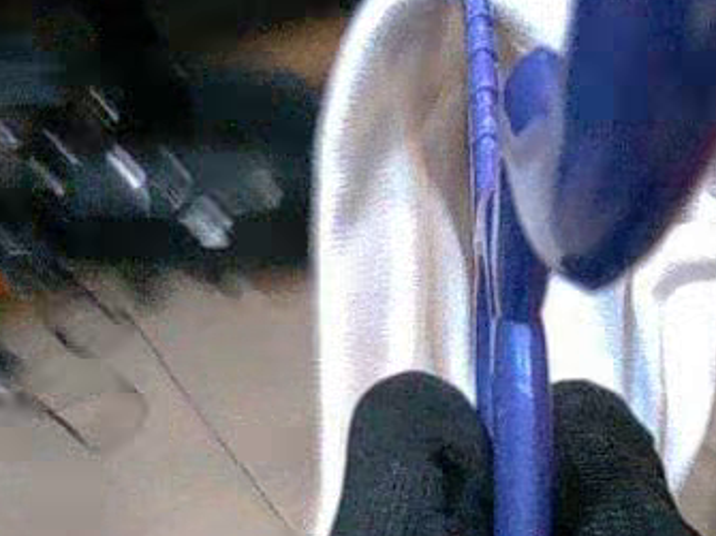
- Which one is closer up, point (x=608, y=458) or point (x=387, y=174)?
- Point (x=608, y=458).
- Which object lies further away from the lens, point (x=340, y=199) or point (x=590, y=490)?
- Point (x=340, y=199).
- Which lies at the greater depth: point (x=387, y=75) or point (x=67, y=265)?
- Point (x=67, y=265).
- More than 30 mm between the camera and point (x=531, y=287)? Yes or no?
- Yes.
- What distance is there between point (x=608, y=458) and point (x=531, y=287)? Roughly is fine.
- ~18 mm.
